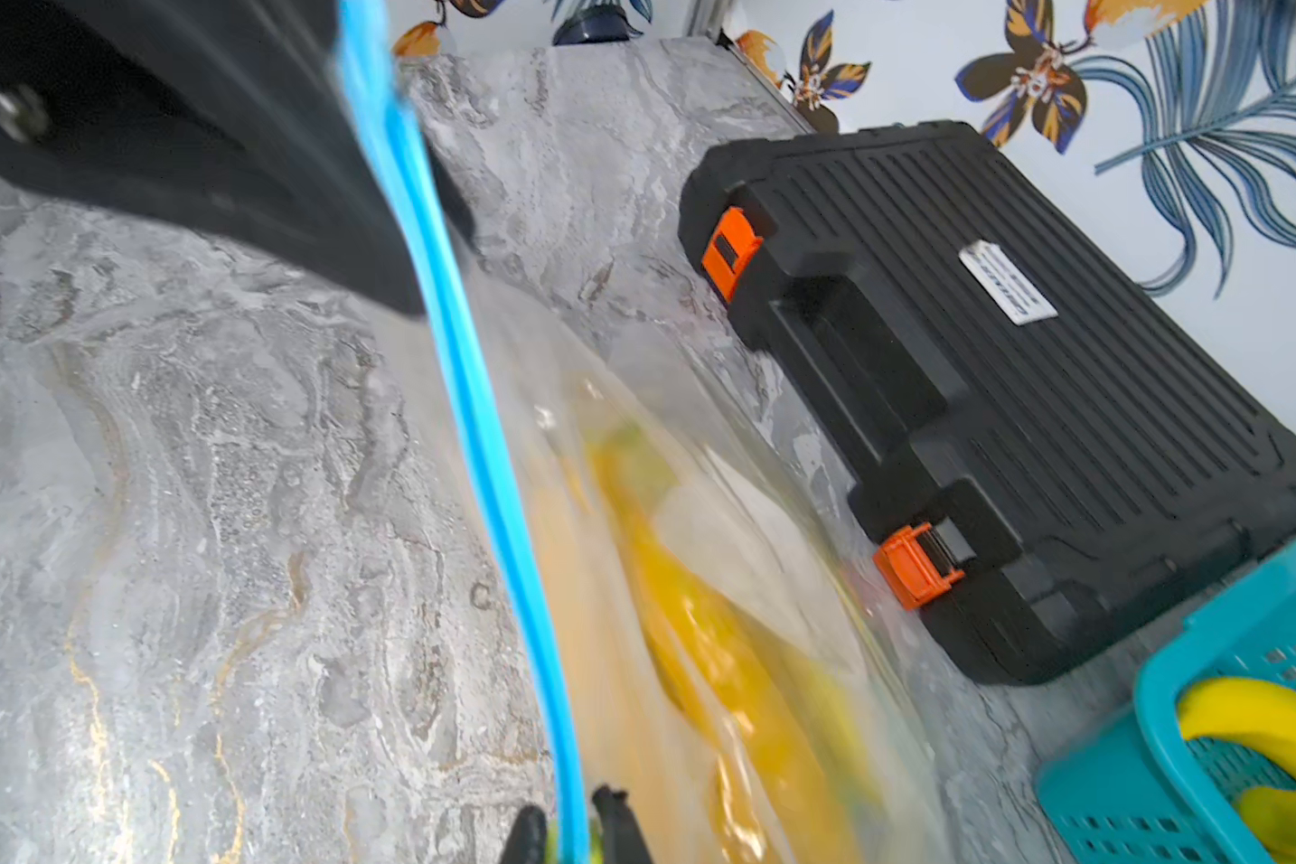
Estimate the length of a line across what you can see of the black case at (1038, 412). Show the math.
Physical span ≈ 35.2 cm
Endpoints: (857, 134), (1166, 608)
Apparent span = √((1166 - 857)² + (608 - 134)²) = 566 px
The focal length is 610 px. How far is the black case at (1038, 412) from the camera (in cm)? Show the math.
Depth = focal length · physical span / apparent span = 610 · 35.2 / 566 = 37.9 cm
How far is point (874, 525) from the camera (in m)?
0.361
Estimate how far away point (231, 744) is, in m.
0.262
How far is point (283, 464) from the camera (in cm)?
32.7
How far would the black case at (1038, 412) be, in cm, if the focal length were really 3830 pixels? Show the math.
Depth = focal length · physical span / apparent span = 3830 · 35.2 / 566 = 238.2 cm
